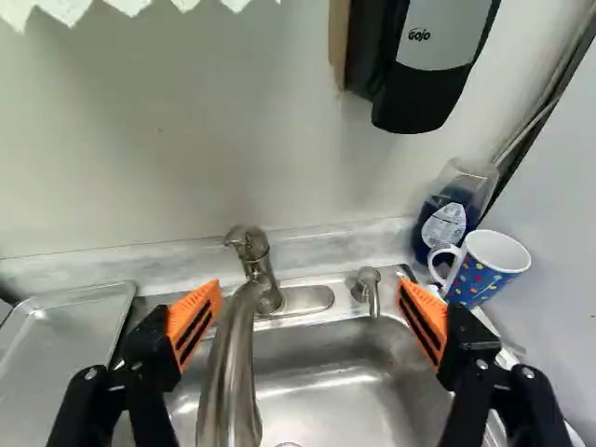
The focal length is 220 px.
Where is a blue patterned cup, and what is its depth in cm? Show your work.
Location: (491, 258)
Edges: (466, 237), (495, 293)
Size in pixels = sqrt((495 - 466)**2 + (293 - 237)**2) = 63 px
Physical size ~ 10.0 cm
Distance from the camera = focal length * physical size / size in pixels = 220 * 10.0 / 63 = 34.9 cm
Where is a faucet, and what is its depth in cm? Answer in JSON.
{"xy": [228, 421], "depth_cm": 16.1}
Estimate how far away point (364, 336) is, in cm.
44.7
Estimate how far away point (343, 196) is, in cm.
41.6
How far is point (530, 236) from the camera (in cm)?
33.1
